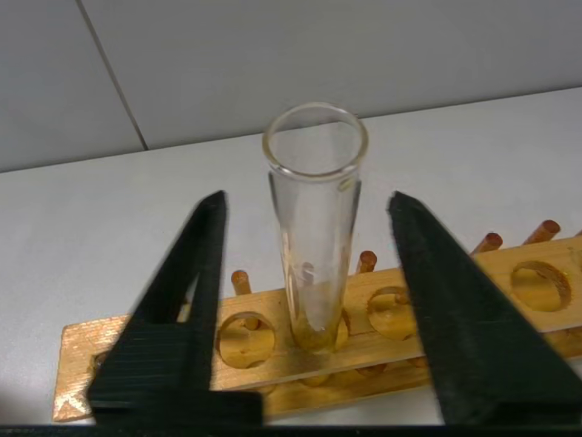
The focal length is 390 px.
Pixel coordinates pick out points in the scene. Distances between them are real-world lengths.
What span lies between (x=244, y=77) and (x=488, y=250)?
206mm

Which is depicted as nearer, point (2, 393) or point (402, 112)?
point (2, 393)

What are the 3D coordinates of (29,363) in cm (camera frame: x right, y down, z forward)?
(-16.1, 8.9, 23.4)

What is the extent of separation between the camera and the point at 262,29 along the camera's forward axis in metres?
0.27

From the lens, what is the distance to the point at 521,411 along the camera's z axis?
62mm

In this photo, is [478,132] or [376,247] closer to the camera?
[376,247]

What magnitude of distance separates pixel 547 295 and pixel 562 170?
7.46 inches

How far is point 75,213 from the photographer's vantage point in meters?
0.30

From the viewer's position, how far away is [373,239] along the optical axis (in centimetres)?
27.8

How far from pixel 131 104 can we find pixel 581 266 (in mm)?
295

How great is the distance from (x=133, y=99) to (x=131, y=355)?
26.8 centimetres

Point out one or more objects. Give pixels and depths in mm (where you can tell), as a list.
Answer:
- wooden rack (502, 264): 167 mm
- clear glass yellow-pigment test tube (314, 219)

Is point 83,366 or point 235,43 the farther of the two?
point 235,43

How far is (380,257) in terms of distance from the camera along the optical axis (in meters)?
0.27

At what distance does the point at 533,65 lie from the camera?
337 mm

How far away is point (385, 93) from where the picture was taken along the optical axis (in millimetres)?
332

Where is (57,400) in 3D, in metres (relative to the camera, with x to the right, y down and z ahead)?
(-0.083, 0.065, 0.136)

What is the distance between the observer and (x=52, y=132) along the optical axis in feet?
0.99
